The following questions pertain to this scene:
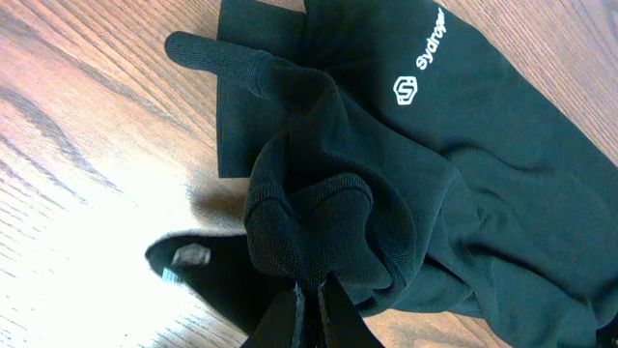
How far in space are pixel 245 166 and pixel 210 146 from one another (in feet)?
0.105

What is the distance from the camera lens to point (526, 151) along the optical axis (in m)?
0.319

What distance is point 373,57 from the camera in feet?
0.834

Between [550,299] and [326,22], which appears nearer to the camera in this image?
[326,22]

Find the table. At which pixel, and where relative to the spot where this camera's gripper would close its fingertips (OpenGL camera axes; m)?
[69,165], offset (-0.168, 0.040, -0.121)

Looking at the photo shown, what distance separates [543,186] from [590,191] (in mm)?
70

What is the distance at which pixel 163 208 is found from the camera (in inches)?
9.21

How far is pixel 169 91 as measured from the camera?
0.236 meters

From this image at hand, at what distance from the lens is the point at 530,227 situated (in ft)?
1.072

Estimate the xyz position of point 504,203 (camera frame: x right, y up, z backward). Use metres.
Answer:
(0.196, -0.029, -0.316)

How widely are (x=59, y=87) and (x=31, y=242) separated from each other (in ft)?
0.352

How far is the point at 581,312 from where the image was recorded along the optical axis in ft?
1.099

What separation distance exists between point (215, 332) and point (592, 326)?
0.400m

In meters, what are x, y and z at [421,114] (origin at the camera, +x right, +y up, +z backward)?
(0.096, 0.052, -0.274)

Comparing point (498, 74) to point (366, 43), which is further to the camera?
point (498, 74)

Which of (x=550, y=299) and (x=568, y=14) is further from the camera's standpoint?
(x=568, y=14)

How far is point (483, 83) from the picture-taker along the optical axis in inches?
11.61

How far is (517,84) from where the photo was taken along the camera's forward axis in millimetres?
314
